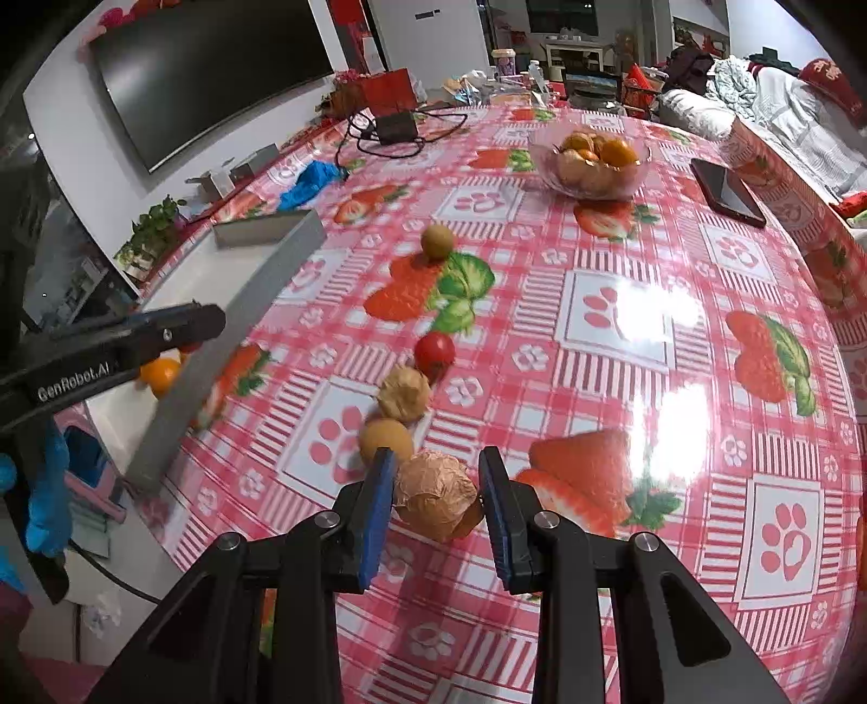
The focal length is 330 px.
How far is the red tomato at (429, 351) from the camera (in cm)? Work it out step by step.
Physical size ≈ 2.2 cm
Opposite edges: (418, 340), (448, 369)
Apparent size = √((448 − 418)² + (369 − 340)²) = 42 px
Depth = focal length × physical size ÷ apparent size = 330 × 2.2 ÷ 42 = 17.3 cm
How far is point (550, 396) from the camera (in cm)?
16.1
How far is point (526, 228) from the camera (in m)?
0.246
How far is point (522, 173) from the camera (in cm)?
30.9
